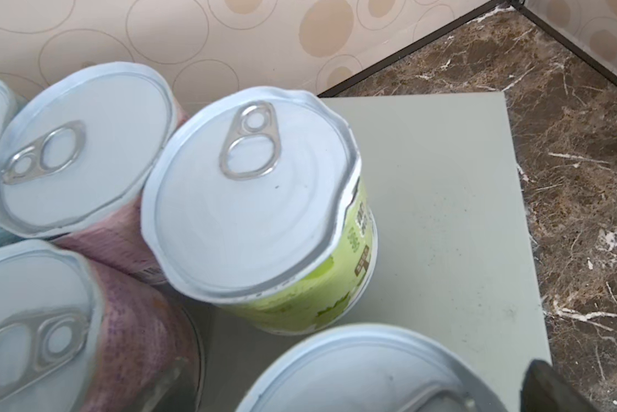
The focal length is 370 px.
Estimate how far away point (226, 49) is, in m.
0.572
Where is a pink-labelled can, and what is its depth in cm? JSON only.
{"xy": [81, 147], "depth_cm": 14.3}
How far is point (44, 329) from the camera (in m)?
0.109
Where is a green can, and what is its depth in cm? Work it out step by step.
Position in the image: (256, 214)
Endpoints: (224, 308), (316, 98)
Size in pixels = √((316 − 224)² + (308 − 98)²) = 229 px
Real size ≈ 7.2 cm
Depth = focal length × real size / size in pixels = 370 × 7.2 / 229 = 11.6 cm
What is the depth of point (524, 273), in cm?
15.8
